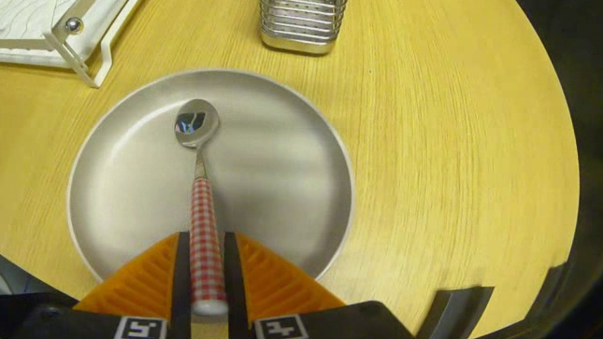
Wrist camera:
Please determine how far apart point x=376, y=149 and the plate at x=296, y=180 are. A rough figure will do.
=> 7 cm
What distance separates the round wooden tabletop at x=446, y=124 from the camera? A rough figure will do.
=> 24 cm
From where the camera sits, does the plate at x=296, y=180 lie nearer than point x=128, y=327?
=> no
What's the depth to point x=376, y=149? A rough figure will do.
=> 23 cm
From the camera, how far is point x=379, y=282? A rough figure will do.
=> 20 cm
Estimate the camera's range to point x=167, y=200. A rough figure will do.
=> 20 cm
